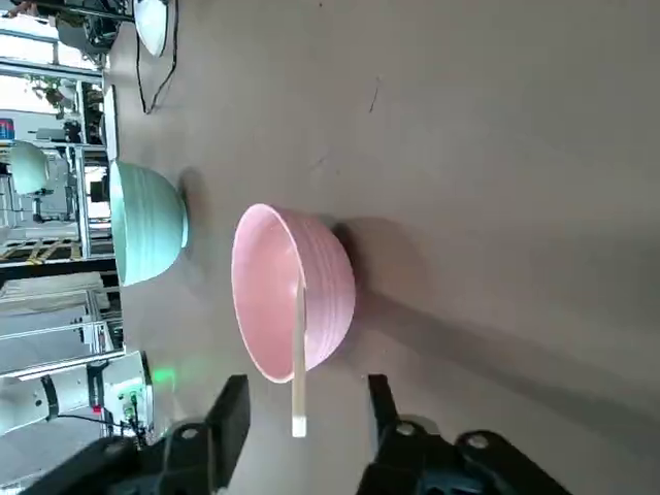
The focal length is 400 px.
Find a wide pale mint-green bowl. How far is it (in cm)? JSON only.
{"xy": [150, 217], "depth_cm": 57.1}
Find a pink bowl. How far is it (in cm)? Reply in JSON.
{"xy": [278, 241], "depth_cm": 30.7}
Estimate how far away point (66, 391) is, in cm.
103.6
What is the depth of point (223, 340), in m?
0.539
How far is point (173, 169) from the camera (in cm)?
70.8
